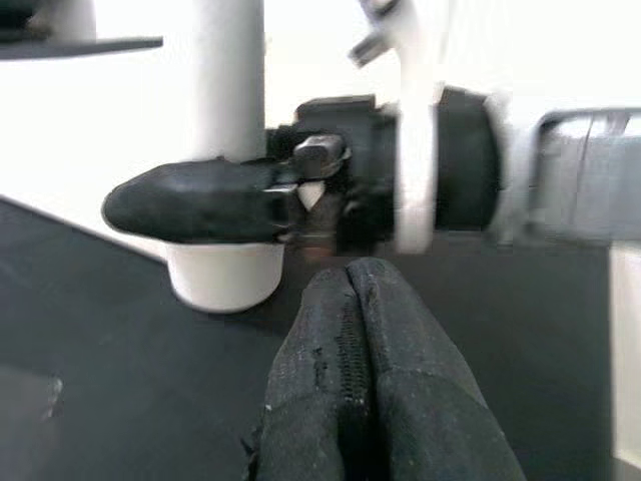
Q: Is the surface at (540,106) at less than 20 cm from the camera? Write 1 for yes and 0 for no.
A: 1
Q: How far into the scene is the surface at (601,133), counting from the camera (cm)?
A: 11.5
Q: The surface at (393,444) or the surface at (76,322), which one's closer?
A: surface at (393,444)
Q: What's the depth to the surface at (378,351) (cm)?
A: 6.5
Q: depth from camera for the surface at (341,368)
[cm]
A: 6.1
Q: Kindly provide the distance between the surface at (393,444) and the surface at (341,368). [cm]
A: 1.3
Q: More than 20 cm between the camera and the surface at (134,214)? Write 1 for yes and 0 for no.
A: 0
